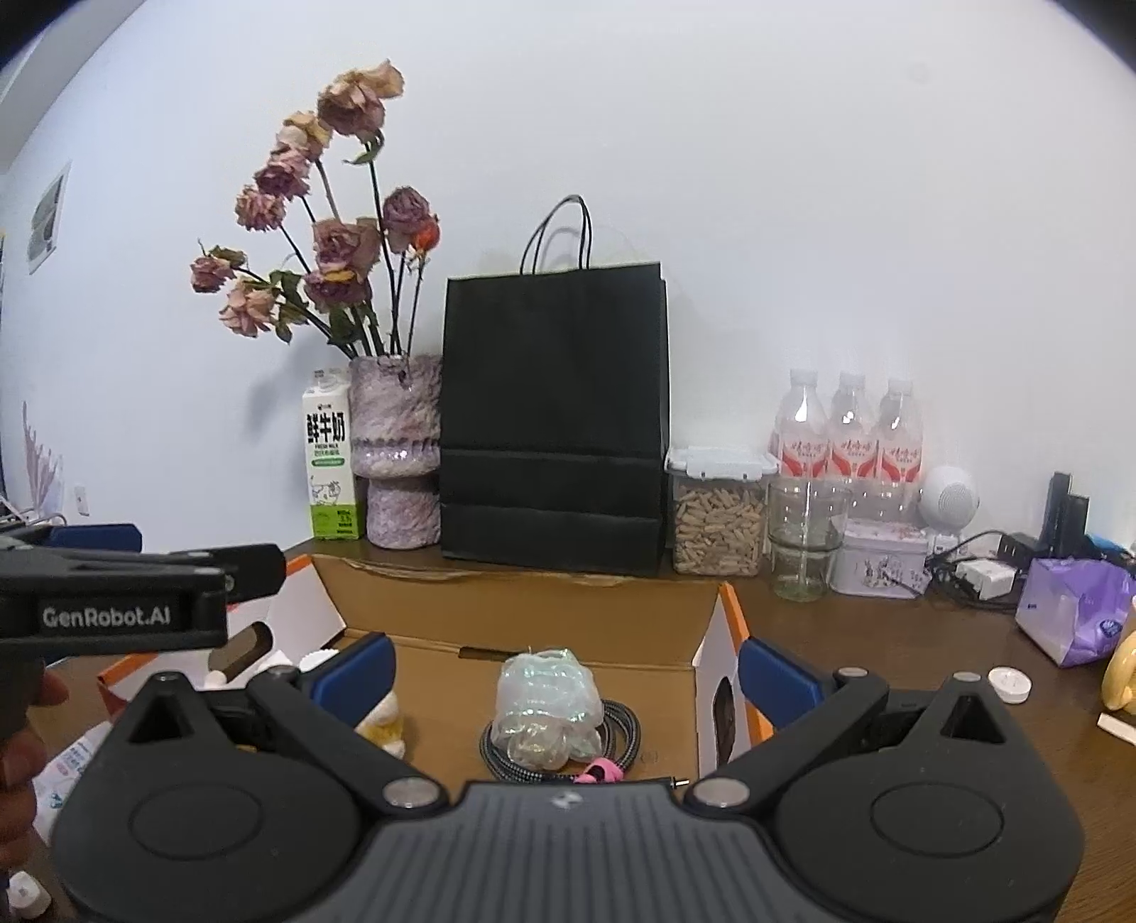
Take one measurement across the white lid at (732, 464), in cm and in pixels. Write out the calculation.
Real size: about 12.0 cm
Edges: (667, 461), (778, 467)
Apparent size = sqrt((778 - 667)^2 + (467 - 461)^2) = 111 px
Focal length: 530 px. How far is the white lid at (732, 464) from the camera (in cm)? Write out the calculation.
Depth = focal length * real size / apparent size = 530 * 12.0 / 111 = 57.3 cm
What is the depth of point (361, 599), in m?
0.41
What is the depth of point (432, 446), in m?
0.64
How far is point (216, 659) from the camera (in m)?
0.28
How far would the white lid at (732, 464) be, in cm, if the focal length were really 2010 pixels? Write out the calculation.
Depth = focal length * real size / apparent size = 2010 * 12.0 / 111 = 217.3 cm
